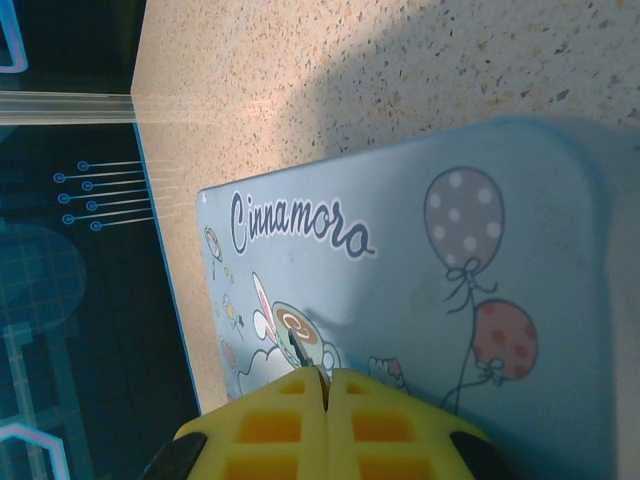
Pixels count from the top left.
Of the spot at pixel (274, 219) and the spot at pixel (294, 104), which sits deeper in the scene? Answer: spot at pixel (294, 104)
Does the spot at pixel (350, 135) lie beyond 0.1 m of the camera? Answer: yes
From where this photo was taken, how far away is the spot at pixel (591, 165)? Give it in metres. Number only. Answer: 0.047
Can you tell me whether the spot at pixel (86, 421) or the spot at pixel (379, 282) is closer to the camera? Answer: spot at pixel (379, 282)
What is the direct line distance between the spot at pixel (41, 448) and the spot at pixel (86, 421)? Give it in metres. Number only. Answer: 0.064
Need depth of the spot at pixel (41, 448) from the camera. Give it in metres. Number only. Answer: 0.592
